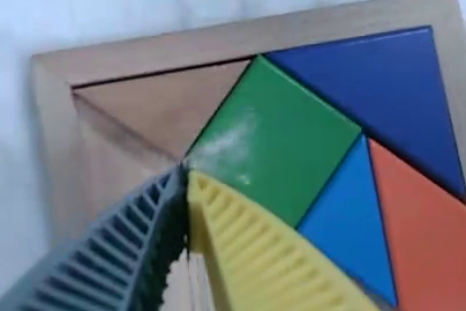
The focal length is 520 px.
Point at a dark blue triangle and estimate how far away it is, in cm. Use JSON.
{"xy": [378, 91], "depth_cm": 13.1}
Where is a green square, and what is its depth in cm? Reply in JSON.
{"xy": [273, 138], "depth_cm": 12.9}
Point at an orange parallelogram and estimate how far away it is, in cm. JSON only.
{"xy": [426, 252], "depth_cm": 12.9}
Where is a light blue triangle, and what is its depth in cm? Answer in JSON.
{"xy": [351, 220], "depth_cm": 12.8}
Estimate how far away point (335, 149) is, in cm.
12.9
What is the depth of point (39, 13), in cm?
13.7
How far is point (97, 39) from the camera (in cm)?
13.8
